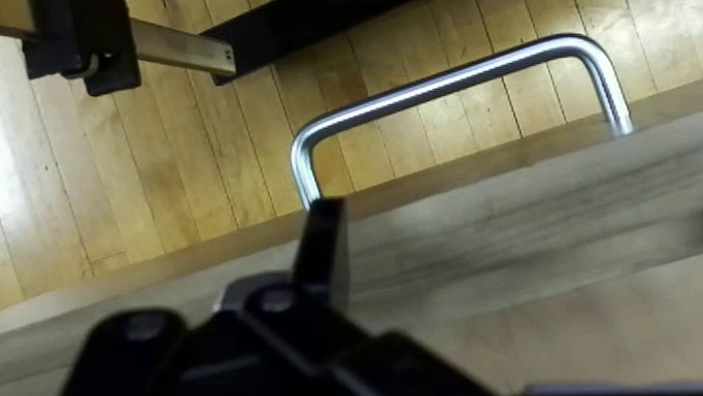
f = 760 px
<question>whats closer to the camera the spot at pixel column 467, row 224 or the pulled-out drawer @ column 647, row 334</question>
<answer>That's the spot at pixel column 467, row 224.</answer>
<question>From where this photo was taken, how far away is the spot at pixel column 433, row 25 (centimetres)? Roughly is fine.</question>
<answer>It's 94 cm away.</answer>
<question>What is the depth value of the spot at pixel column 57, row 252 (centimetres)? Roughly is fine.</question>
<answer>It's roughly 114 cm from the lens.</answer>
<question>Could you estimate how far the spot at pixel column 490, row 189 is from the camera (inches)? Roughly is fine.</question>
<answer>6 in from the camera.</answer>
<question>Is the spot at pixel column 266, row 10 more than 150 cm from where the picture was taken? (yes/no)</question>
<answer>No</answer>
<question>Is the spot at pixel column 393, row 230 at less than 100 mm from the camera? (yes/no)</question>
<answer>No</answer>
